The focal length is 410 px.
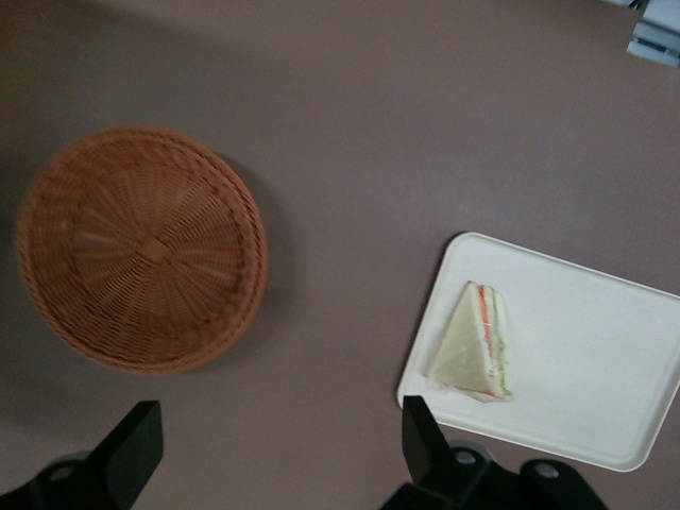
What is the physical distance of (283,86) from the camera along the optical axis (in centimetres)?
50.9

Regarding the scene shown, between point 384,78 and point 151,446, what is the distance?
486 mm

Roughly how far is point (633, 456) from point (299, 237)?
0.570m

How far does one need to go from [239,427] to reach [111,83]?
0.478 m

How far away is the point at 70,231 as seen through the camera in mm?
514

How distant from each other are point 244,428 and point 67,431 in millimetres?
246

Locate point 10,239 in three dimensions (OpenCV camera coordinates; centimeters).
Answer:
(-42.9, -2.7, 52.8)

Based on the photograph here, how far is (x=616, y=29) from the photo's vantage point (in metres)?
0.506

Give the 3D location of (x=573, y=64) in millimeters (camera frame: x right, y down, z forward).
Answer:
(287, -245, 511)

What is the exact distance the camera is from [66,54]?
49.8cm

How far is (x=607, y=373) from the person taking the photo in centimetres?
57.1

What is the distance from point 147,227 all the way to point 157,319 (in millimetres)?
119

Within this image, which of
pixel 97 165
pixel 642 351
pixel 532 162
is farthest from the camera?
pixel 642 351

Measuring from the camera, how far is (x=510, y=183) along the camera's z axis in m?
0.532

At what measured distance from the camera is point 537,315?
1.828 feet

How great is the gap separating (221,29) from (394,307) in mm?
411

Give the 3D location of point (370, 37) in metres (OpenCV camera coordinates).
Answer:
(0.033, -0.273, 0.503)

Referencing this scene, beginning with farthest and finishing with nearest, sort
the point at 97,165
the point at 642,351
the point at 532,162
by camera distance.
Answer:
the point at 642,351 → the point at 532,162 → the point at 97,165

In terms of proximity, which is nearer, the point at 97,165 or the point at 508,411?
the point at 97,165

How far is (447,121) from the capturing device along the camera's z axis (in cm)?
51.9

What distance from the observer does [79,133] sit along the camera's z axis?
511 millimetres

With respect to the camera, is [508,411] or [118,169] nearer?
[118,169]

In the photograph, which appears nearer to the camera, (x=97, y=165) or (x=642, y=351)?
(x=97, y=165)
